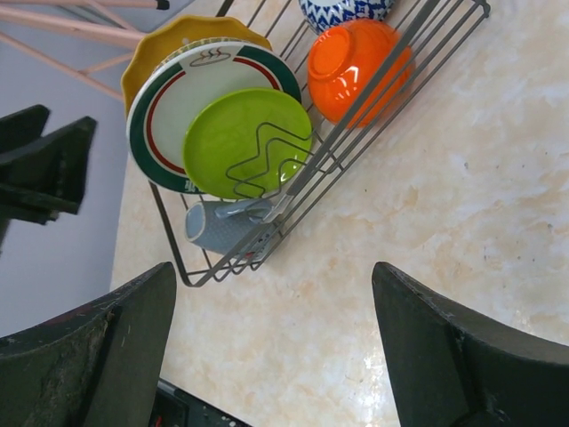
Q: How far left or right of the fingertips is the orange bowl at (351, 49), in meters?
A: right 0.067 m
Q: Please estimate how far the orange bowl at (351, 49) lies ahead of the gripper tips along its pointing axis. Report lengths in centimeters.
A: 26.7 cm
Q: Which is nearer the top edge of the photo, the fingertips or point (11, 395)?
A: the fingertips
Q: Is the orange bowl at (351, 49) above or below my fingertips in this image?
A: above
